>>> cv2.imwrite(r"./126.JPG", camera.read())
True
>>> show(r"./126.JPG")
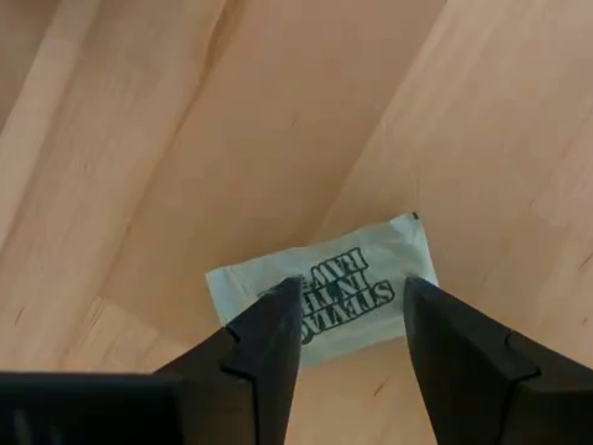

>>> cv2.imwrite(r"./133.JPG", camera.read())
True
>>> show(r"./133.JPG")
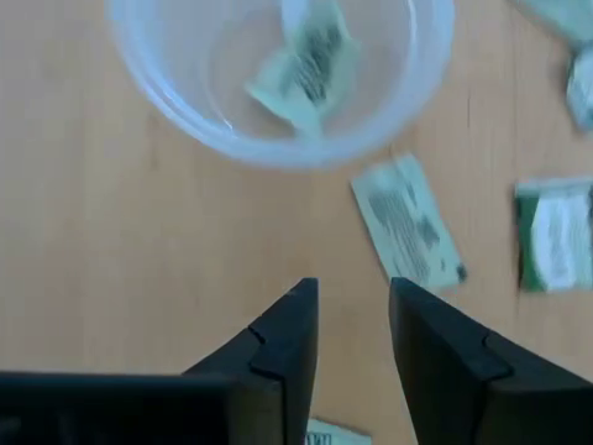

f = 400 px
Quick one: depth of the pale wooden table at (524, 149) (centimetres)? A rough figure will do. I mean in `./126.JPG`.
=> 11
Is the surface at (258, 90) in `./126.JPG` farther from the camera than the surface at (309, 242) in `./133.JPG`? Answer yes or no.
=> No.
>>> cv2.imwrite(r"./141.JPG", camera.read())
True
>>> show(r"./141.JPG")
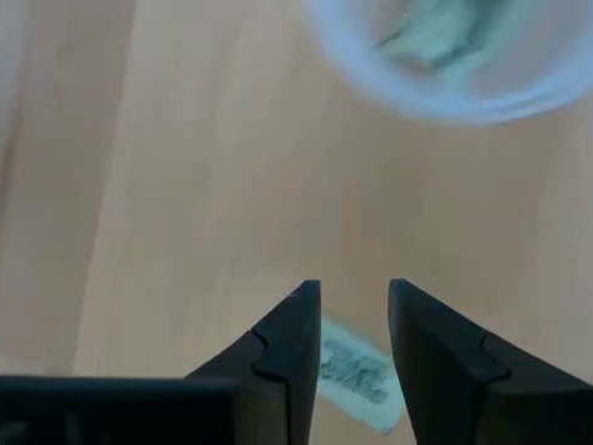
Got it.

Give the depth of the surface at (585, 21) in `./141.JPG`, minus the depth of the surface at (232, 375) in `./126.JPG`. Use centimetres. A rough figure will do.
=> 10
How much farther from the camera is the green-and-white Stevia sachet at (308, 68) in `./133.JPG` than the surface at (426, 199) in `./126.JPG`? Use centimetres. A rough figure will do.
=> 6
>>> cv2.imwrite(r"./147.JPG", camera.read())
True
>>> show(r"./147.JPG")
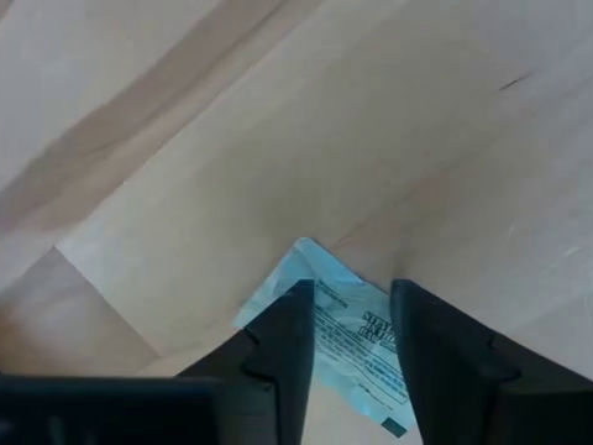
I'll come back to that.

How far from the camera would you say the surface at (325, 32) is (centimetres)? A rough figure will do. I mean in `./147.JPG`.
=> 9
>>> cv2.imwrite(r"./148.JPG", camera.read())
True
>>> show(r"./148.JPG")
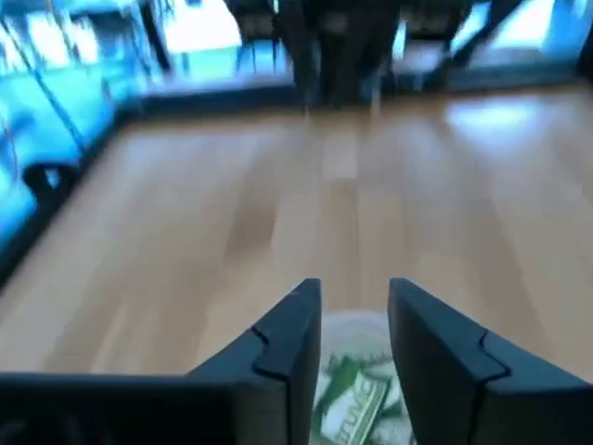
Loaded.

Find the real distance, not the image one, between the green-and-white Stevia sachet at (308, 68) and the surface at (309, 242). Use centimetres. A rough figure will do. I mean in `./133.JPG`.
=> 8
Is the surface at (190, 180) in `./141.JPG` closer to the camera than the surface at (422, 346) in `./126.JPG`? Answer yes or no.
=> No.
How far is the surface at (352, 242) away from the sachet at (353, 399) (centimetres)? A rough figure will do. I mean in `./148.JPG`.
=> 18
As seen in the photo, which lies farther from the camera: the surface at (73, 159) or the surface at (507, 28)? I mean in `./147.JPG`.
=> surface at (73, 159)
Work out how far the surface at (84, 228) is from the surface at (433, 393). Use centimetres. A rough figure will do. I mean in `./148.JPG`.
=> 50
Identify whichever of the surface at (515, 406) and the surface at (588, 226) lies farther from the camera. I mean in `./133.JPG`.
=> surface at (588, 226)
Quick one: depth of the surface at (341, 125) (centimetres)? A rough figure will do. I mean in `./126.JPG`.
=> 11
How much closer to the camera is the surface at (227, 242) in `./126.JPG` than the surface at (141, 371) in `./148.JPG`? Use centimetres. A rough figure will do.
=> 21
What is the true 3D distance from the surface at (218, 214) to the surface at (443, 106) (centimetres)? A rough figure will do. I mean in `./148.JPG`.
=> 35
